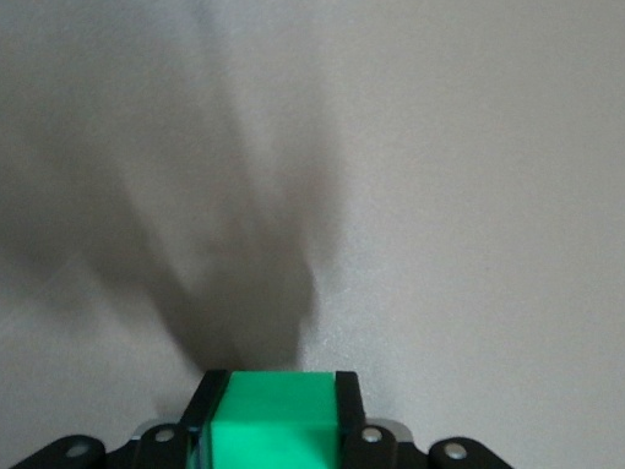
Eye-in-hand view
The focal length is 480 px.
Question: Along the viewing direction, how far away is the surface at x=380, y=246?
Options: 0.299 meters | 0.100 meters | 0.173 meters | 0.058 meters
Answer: 0.173 meters

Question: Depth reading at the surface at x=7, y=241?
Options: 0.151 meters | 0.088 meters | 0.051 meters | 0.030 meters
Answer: 0.151 meters

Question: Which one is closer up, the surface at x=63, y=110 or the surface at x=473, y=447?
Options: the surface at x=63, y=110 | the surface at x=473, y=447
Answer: the surface at x=473, y=447

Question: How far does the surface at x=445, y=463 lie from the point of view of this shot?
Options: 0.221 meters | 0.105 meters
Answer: 0.105 meters

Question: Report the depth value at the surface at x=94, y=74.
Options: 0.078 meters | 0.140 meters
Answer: 0.140 meters

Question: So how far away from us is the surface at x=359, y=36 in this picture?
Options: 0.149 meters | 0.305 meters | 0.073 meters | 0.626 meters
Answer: 0.149 meters

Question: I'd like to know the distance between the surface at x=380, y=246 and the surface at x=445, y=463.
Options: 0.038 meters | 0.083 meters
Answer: 0.083 meters

